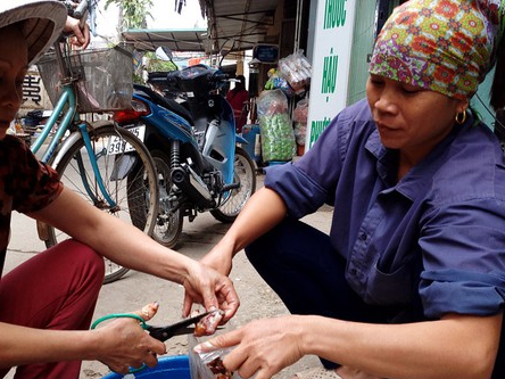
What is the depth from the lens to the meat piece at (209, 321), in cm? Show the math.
Edges: (193, 331), (225, 314)
Physical span across the view ≈ 10.9 cm
Span in the image = √((225 - 193)² + (331 - 314)²) = 36 px
Focal length ≈ 530 px
Distance = focal length × physical span / span in the image = 530 × 10.9 / 36 = 160.5 cm
